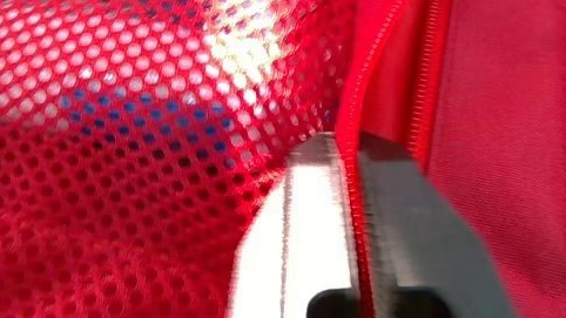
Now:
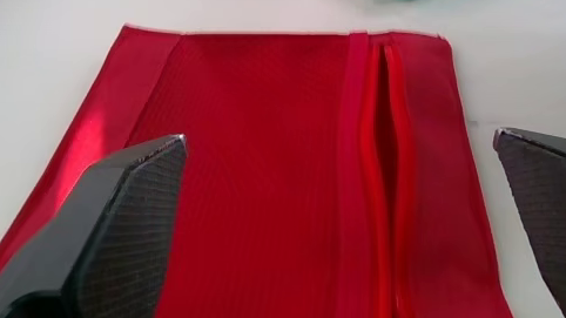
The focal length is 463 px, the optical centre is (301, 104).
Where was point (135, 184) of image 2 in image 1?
on the gripper
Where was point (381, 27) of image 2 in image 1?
out of view
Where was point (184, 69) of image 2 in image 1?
out of view
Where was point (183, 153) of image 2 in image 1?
on the gripper
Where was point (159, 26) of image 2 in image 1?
out of view
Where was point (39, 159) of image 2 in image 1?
out of view
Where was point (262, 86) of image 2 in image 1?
out of view
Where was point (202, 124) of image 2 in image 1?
out of view
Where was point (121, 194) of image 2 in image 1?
on the gripper
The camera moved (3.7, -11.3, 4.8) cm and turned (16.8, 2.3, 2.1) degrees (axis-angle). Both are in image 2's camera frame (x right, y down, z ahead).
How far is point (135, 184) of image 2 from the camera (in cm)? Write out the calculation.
Same point in image 1: it moves with the camera, so can't triangulate
Estimated depth ≈ 7.4 cm
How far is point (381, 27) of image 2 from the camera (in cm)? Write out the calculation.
Same point in image 1: out of view, so can't triangulate
Estimated depth ≈ 25.0 cm
